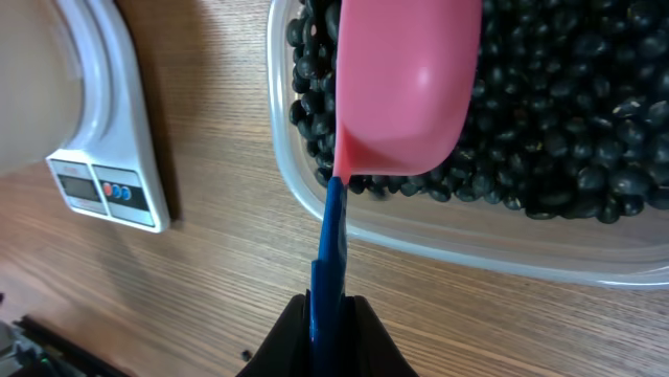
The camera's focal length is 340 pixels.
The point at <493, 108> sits 0.138 m from the camera.
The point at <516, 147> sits 0.138 m from the camera.
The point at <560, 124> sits 0.129 m from the camera.
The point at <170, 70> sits 0.261 m from the camera.
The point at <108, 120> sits 0.268 m from the camera.
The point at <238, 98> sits 0.240 m from the camera.
